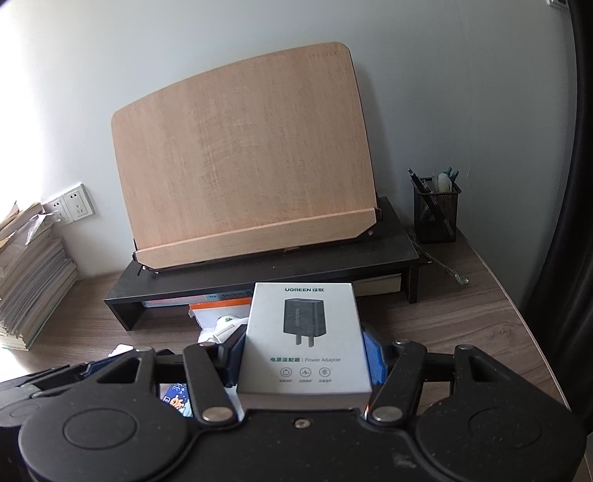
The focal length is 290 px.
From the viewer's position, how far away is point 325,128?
1.182 feet

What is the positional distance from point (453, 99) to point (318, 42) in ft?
0.823

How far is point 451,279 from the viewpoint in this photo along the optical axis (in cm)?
38.7

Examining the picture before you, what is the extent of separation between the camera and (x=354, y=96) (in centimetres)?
34.3

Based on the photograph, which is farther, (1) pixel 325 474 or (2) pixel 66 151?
(2) pixel 66 151

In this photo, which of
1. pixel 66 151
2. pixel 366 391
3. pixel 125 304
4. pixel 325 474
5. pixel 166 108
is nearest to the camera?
pixel 325 474

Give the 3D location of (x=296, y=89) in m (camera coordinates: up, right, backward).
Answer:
(0.202, -0.001, -0.349)

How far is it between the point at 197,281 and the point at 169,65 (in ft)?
1.268

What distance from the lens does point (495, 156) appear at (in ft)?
1.499

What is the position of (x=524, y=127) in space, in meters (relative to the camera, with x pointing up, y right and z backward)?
(0.240, 0.454, -0.416)

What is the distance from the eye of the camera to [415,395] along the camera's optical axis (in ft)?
0.198

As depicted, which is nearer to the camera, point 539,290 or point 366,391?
point 366,391

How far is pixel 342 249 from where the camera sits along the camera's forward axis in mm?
382

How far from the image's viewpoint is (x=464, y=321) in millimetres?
318

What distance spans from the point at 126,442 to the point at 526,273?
842mm

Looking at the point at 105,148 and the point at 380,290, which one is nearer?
the point at 380,290

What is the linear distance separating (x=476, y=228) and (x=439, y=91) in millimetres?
298

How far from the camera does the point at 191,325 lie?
0.424 metres

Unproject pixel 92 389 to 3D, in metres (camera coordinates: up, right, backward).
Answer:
(-0.037, -0.054, -0.054)

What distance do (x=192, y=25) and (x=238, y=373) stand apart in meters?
0.536

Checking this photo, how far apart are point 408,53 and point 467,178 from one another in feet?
0.862

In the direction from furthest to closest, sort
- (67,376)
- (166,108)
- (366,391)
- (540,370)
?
(166,108) → (540,370) → (67,376) → (366,391)

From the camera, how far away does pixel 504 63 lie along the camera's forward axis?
1.181 ft
